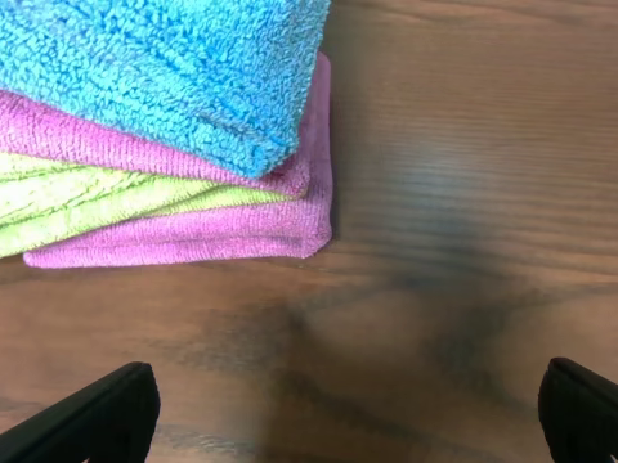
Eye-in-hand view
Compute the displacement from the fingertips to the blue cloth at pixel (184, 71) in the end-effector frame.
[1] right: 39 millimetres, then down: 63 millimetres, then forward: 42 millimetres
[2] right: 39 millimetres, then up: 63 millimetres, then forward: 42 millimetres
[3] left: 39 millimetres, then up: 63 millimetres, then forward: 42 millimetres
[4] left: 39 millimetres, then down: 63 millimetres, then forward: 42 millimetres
[3]
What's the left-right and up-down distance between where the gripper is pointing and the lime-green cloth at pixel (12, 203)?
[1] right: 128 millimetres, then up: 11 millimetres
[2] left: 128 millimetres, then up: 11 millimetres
[2]
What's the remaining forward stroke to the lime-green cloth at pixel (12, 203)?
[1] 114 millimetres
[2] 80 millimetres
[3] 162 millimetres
[2]
